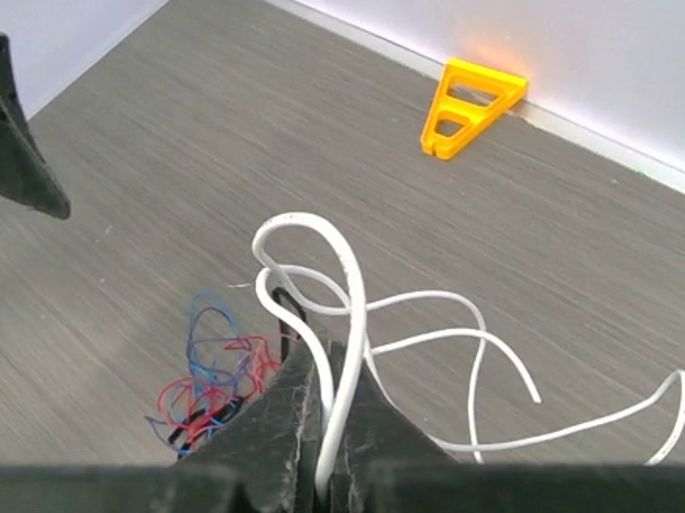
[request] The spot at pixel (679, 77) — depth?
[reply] Looking through the camera, the spot at pixel (679, 77) is about 59.4 cm away.
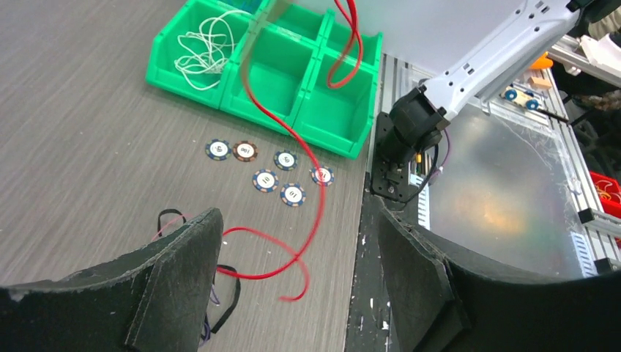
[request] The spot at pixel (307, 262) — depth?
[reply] Looking through the camera, the spot at pixel (307, 262) is about 45.6 cm away.
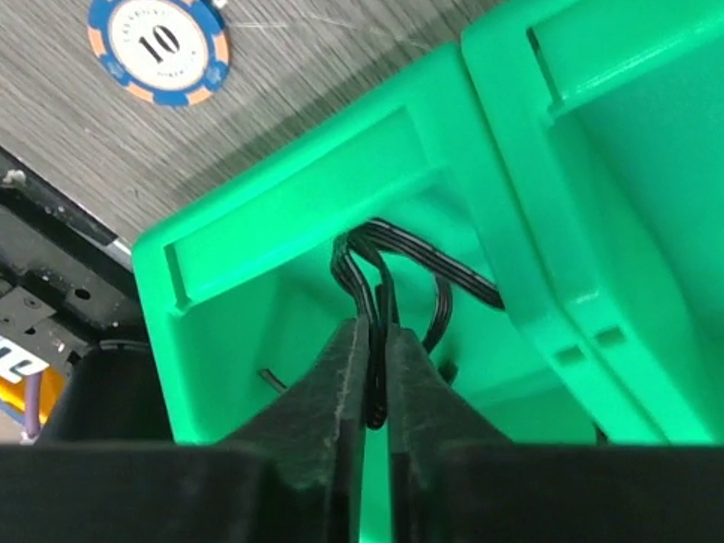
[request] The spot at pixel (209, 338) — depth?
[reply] Looking through the camera, the spot at pixel (209, 338) is about 20.7 cm away.
